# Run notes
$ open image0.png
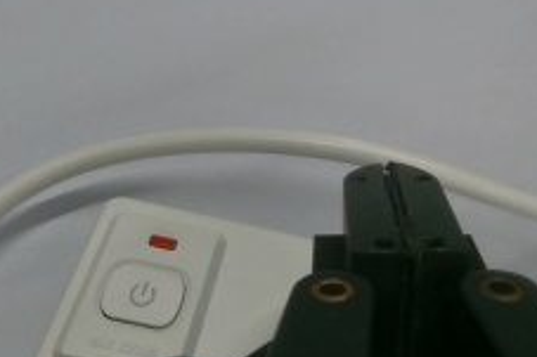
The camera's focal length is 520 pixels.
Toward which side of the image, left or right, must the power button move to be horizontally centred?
right
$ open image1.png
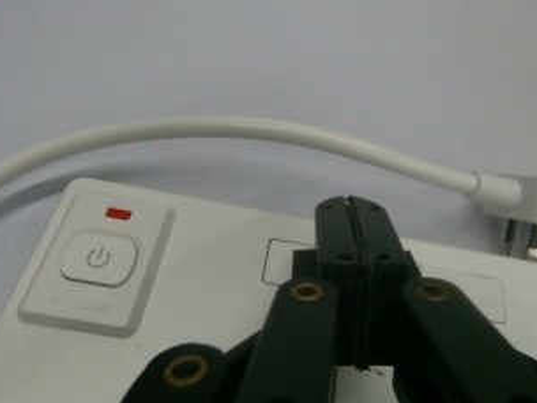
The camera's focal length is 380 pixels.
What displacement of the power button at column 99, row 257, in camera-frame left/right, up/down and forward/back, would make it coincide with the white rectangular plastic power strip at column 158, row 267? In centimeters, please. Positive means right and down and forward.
+1.4, +0.3, +0.4
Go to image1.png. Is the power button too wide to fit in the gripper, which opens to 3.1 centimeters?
no
